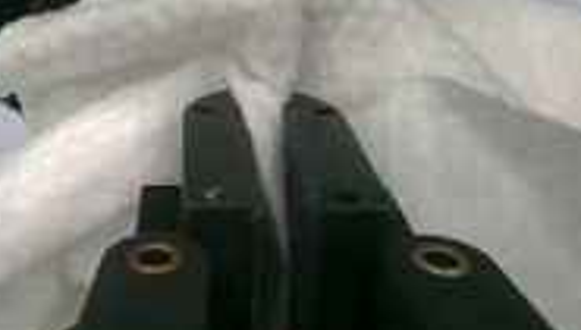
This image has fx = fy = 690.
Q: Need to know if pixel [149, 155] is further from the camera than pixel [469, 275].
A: Yes
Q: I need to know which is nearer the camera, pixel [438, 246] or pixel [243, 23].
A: Pixel [438, 246] is closer to the camera.
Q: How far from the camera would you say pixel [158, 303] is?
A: Depth: 2.4 inches.
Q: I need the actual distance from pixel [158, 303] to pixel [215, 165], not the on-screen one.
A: Around 0.9 inches, point to point.
